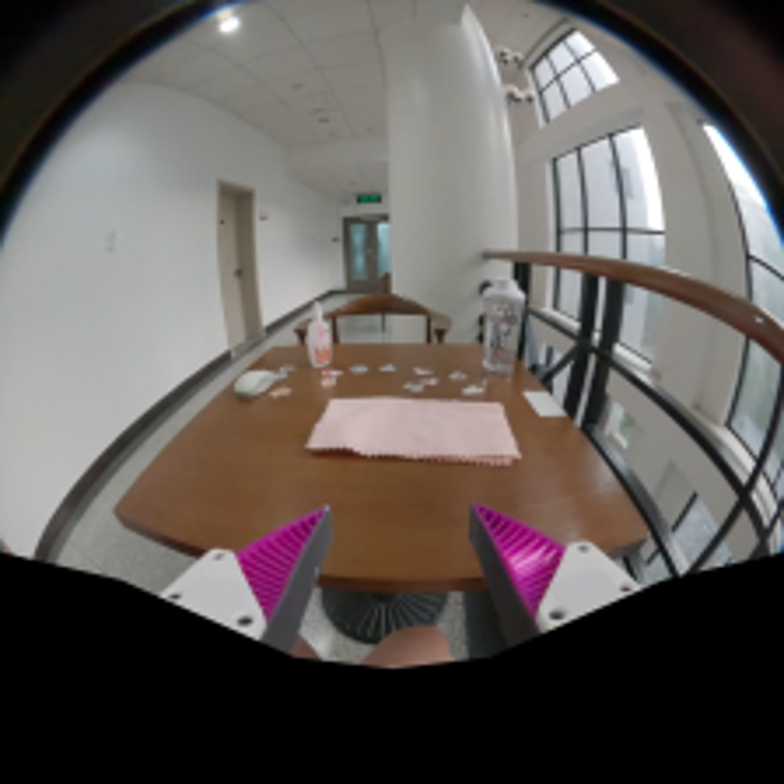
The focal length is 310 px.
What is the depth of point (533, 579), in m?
0.079
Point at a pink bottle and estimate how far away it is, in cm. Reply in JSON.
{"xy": [323, 341], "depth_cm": 69.7}
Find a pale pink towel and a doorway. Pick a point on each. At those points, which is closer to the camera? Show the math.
Pale pink towel: pixel (414, 428), depth ≈ 46.1 cm
Doorway: pixel (365, 253), depth ≈ 709.7 cm
Compare the depths: 46.1 < 709.7
Answer: pale pink towel
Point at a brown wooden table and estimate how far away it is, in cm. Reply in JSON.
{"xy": [246, 491], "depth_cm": 33.8}
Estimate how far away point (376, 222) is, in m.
6.708
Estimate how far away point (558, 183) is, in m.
4.643
